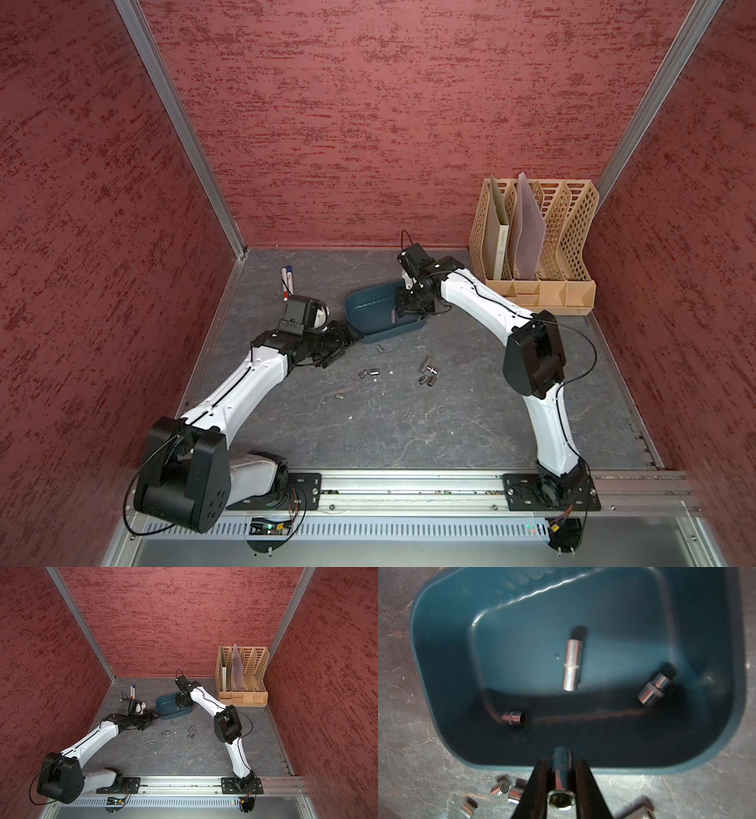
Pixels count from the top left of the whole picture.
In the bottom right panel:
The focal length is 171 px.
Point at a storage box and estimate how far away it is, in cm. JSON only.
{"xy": [438, 630], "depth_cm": 17.9}
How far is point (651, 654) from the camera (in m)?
0.156
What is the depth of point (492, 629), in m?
0.204
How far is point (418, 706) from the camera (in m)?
0.279
